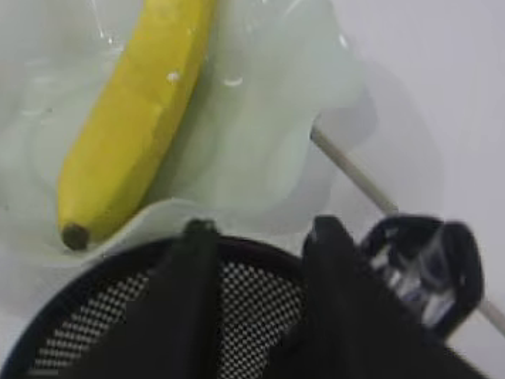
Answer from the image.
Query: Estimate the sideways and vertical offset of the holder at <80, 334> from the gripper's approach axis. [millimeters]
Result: 43 mm to the left; 51 mm down.
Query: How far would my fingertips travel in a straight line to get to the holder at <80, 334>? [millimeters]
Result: 74 mm.
